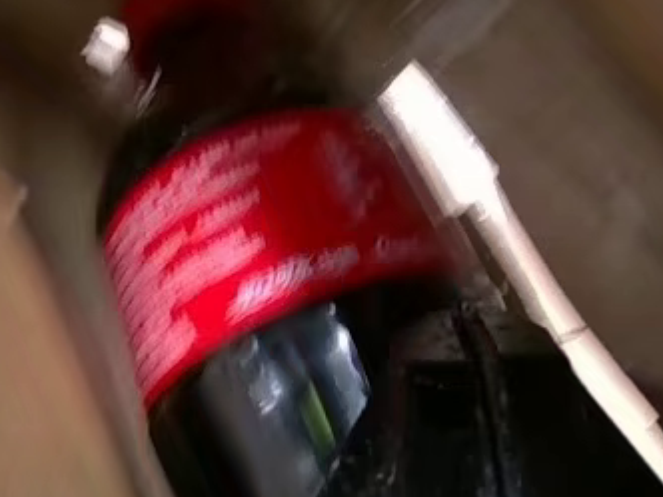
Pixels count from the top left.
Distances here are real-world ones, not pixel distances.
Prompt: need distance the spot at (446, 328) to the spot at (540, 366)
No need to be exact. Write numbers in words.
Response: one centimetre

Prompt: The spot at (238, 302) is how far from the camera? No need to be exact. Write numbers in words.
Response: ten centimetres

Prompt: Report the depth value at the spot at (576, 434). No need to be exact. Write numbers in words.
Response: seven centimetres

